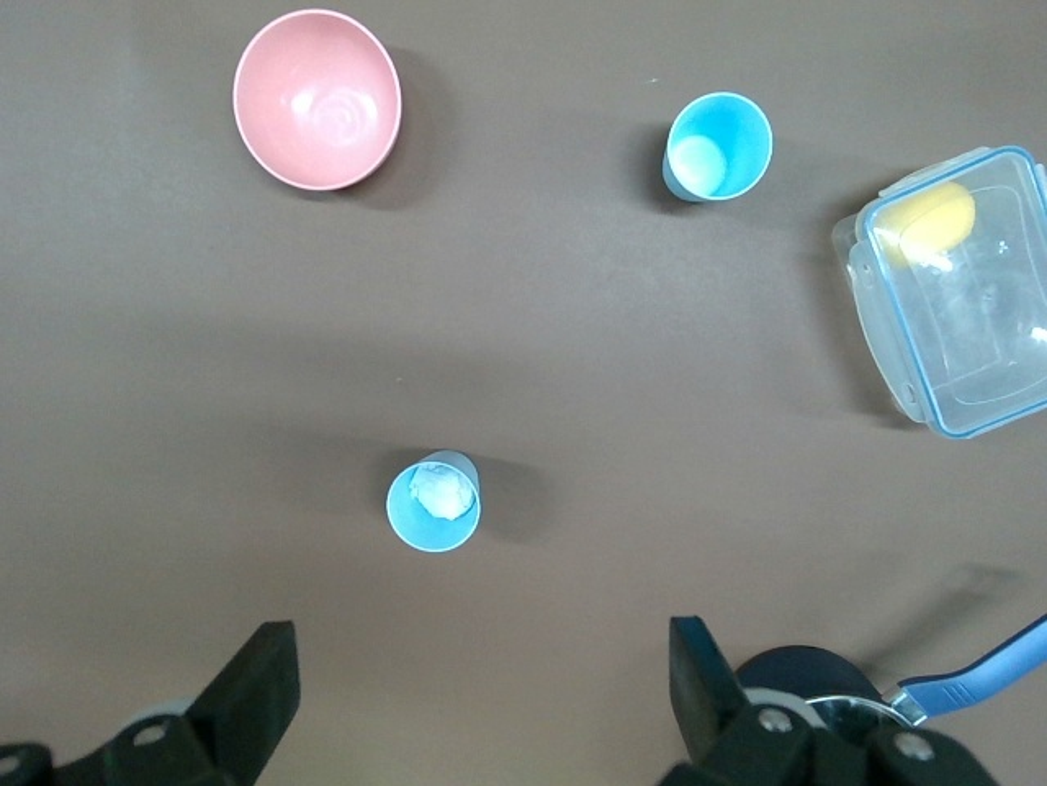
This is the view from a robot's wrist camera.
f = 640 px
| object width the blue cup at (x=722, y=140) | 8.3 centimetres |
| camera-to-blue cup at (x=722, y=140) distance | 51.9 centimetres |
